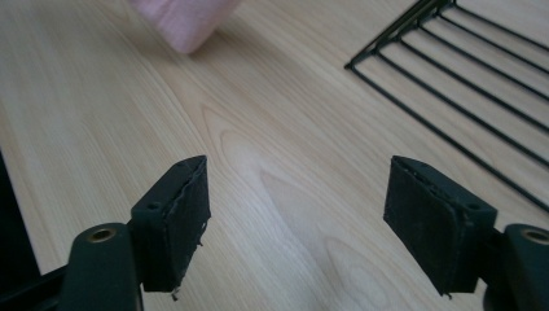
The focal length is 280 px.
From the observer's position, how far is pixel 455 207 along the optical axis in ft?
0.221

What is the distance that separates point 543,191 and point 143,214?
231 millimetres

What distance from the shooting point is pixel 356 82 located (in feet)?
0.750

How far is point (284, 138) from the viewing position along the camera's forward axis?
198 millimetres

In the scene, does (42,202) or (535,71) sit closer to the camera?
(42,202)

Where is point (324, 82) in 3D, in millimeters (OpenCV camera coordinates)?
(41, -59, 228)

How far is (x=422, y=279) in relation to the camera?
14.9 centimetres

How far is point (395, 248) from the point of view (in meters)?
0.158

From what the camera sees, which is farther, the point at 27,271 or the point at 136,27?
the point at 136,27

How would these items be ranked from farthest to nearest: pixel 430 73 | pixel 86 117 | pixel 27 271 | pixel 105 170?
1. pixel 430 73
2. pixel 86 117
3. pixel 105 170
4. pixel 27 271

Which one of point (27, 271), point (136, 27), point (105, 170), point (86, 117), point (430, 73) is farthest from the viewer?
point (136, 27)

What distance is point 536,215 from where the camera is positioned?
16.9cm

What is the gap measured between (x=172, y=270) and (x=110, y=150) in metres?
0.153

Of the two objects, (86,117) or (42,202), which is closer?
(42,202)

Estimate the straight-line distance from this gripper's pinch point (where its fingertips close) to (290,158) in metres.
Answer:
0.076

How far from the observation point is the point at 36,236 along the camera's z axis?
6.25 inches

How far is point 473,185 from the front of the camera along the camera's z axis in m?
0.179

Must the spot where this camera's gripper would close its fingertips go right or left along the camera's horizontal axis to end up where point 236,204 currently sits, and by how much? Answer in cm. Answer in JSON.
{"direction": "left", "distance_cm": 3.2}

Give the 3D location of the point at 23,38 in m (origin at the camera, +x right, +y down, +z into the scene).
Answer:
(-0.229, -0.107, 0.257)

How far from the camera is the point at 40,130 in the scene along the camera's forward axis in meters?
0.200

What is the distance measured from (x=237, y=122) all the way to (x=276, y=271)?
0.106 meters

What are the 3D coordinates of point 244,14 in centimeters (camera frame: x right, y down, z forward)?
(-3.0, -14.0, 27.9)

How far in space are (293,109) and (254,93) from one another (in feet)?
0.111

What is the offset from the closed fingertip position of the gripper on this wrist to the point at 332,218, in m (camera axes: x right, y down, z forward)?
(0.026, 0.031, 0.054)

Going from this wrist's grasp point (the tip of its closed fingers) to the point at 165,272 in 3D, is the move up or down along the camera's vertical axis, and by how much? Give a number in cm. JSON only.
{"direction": "down", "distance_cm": 2.2}

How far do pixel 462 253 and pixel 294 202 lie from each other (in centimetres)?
11.1

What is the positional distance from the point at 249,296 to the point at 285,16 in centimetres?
25.0
